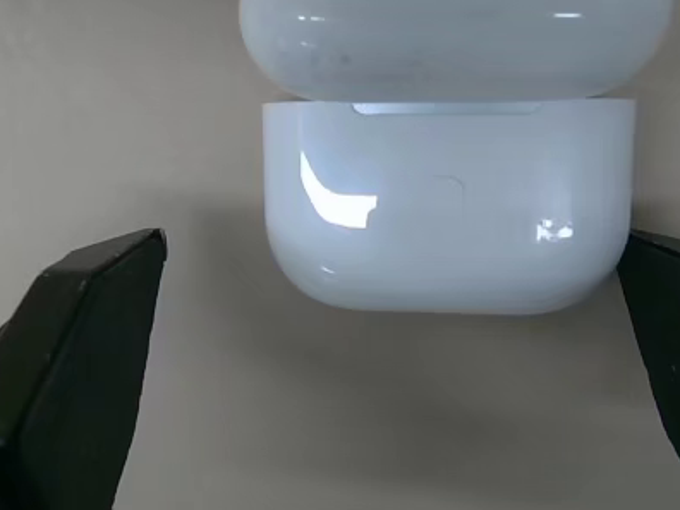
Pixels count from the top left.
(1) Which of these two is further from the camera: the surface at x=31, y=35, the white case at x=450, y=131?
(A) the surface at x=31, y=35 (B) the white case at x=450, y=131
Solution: (A) the surface at x=31, y=35
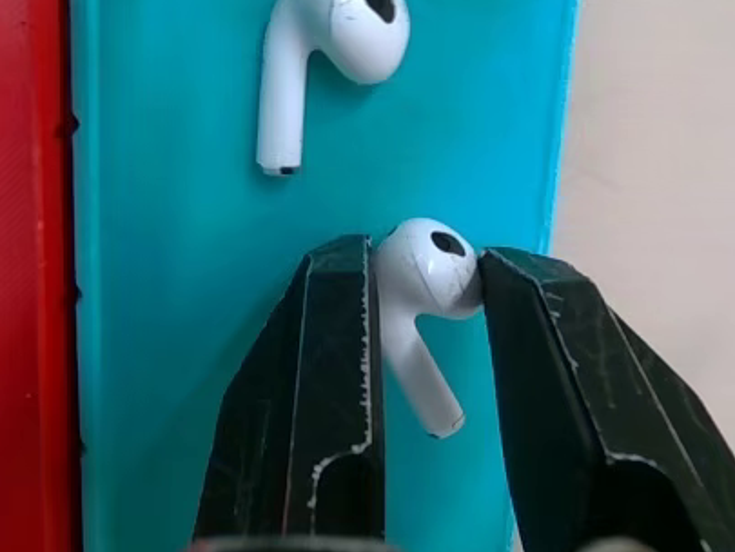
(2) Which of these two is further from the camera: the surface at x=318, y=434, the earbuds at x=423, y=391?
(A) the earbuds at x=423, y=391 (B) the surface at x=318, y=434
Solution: (A) the earbuds at x=423, y=391
